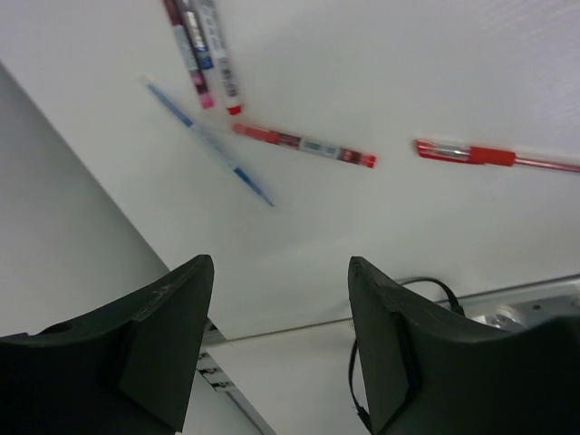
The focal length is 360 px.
Query: How far is the spot at 24,64 from me, looking through this camera?
Result: 0.294 m
Query: Work out how far the spot at 440,382 is from the camera's viewpoint.
Result: 0.060 m
Query: Based on this photo, what's the distance between the spot at 469,286 and the spot at 397,361?
Result: 0.263 m
